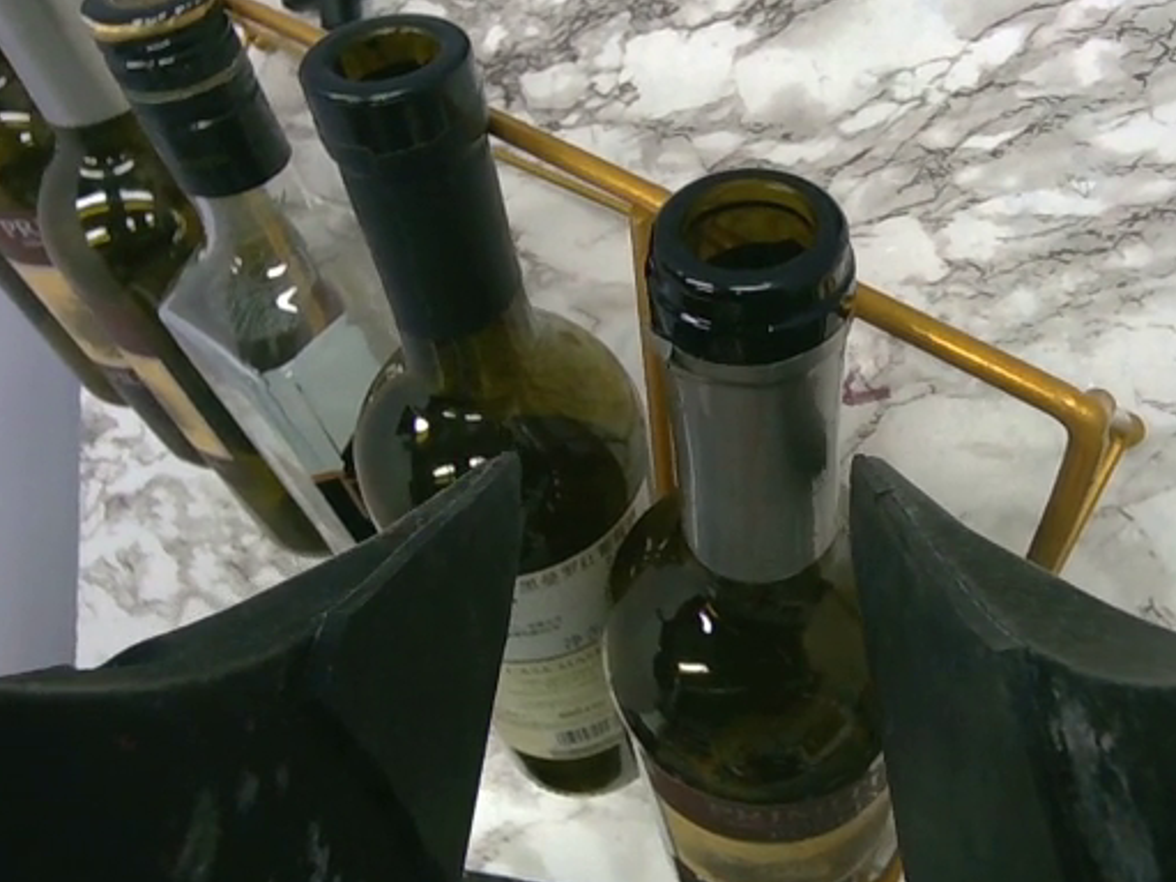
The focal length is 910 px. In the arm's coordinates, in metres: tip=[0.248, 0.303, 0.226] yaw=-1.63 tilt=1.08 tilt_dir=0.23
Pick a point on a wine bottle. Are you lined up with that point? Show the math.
Wine bottle: at (493, 376)
Spot straight below the gripper: (685, 484)
Gap right in the picture: about -0.062 m
Gap up in the picture: about 0.024 m
Picture right, in the arm's axes = (cos(yaw), sin(yaw)) = (cos(-1.63), sin(-1.63)) = (-0.059, -0.998)
Picture up, in the arm's axes = (-sin(yaw), cos(yaw)) = (0.998, -0.059)
Move = gap right * picture right + gap up * picture up = -0.062 * (-0.059, -0.998) + 0.024 * (0.998, -0.059) = (0.028, 0.060) m
Goal = tip + move = (0.248, 0.303) + (0.028, 0.060) = (0.276, 0.363) m
Length of the move = sqrt(0.028^2 + 0.060^2) = 0.066 m
Lined up (within 0.02 m)? 0.066 >= 0.02, so no
